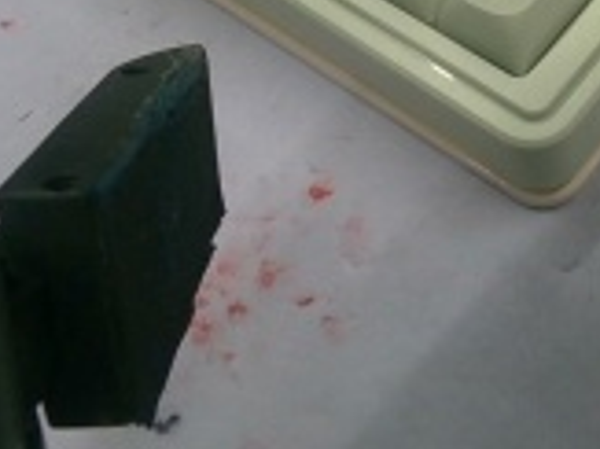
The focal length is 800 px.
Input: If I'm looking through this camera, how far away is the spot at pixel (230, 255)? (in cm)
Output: 15.2 cm
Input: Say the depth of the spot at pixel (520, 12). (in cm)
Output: 11.5 cm
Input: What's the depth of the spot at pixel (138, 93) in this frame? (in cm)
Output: 9.6 cm
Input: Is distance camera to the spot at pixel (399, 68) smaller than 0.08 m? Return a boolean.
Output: False
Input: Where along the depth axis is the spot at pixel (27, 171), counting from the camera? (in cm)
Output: 8.2 cm
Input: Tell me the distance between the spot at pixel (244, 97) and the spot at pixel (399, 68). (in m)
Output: 0.046 m
